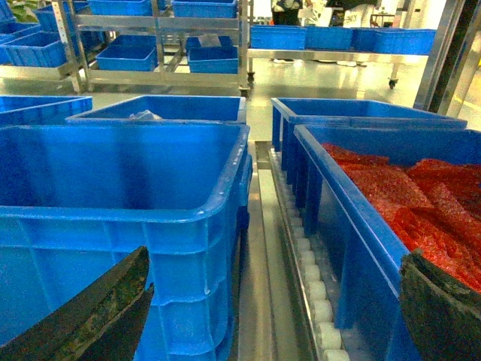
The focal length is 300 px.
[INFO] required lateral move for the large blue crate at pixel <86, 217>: left
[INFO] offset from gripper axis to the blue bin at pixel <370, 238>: right 7.8 cm, down 7.0 cm
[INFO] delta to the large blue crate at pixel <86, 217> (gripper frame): left 11.7 cm, down 4.7 cm, forward 8.3 cm
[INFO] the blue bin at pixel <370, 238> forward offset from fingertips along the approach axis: 9.3 cm
